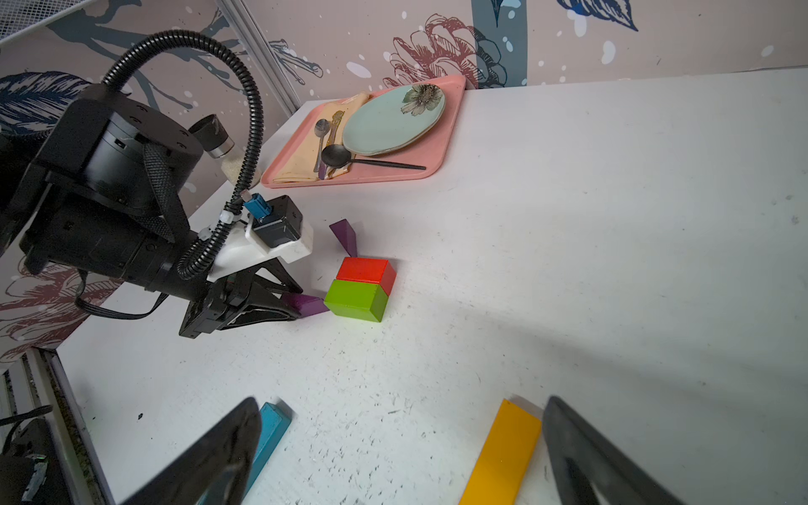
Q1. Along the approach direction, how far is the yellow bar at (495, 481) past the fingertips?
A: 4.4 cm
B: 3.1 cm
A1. A: 4.4 cm

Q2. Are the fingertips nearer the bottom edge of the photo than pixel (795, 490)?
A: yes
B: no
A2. B: no

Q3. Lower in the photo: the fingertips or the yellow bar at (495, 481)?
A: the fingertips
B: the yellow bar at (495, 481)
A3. B: the yellow bar at (495, 481)

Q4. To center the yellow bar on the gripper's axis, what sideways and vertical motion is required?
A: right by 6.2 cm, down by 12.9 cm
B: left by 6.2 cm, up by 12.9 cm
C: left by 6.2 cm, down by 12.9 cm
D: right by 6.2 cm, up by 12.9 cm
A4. A: right by 6.2 cm, down by 12.9 cm

